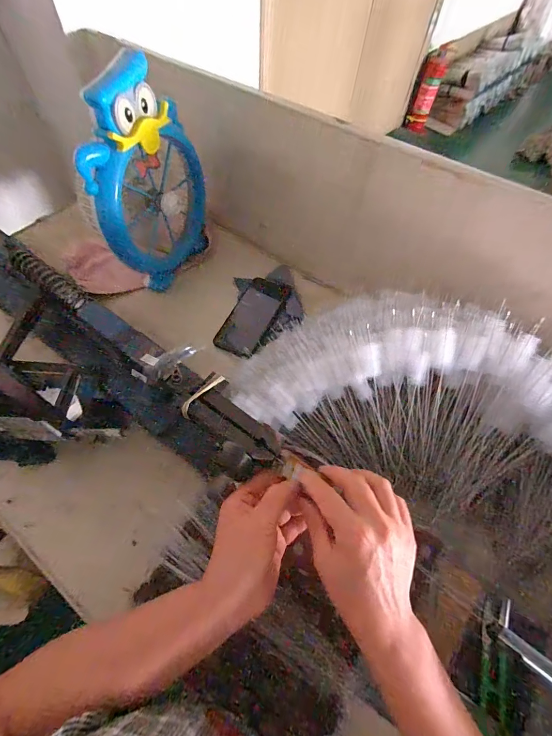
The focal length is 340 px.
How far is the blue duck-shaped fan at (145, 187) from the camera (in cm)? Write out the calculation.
Edges: (133, 47), (122, 292)
Physical span ~ 39.9 cm
Apparent span = sqrt((133 - 122)**2 + (292 - 47)**2) = 245 px
Distance from the camera = focal length * physical span / apparent span = 340 * 39.9 / 245 = 55.4 cm
